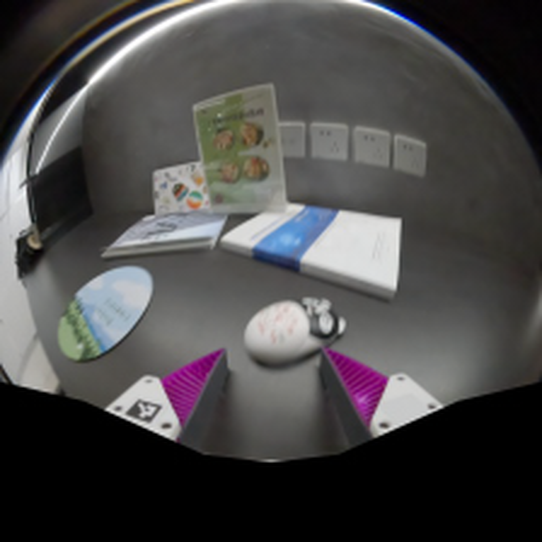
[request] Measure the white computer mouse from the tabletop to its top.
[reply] 1.3 inches.
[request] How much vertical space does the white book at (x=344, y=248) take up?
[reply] 1.4 inches.
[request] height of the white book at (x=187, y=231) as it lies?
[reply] 1.0 inches.
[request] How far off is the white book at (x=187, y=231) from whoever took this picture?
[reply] 17.5 inches.
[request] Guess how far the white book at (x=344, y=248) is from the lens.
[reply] 13.1 inches.
